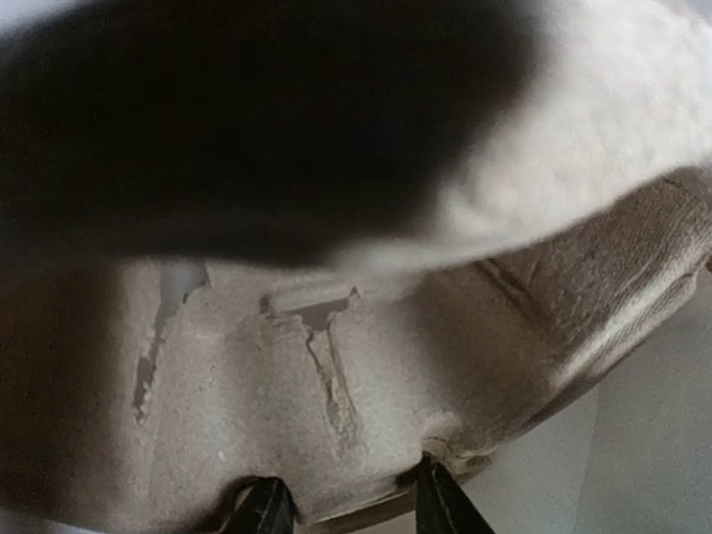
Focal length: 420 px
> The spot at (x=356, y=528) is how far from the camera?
8.7 cm
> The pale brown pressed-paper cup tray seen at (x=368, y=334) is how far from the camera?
9.8 cm
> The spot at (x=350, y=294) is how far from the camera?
9.9 cm
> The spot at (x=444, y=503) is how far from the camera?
7.3 cm
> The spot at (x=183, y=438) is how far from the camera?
7.6 cm
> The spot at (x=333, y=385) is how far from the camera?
9.2 cm
